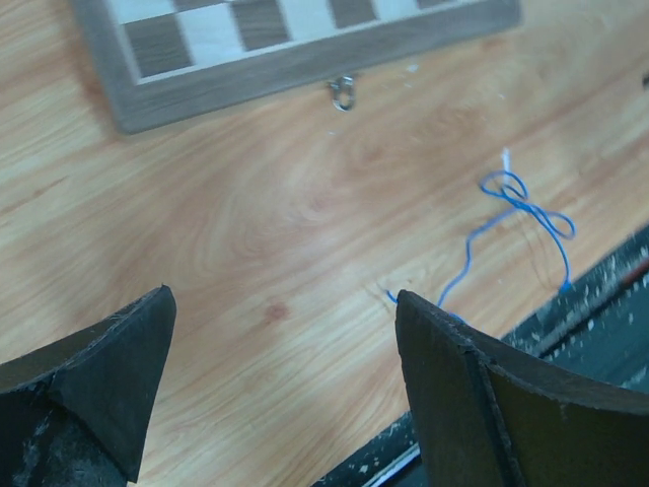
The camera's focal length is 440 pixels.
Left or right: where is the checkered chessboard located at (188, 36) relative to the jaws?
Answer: left
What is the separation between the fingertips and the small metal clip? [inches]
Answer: 7.8
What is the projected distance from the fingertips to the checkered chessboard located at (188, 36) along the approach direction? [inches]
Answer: 6.6
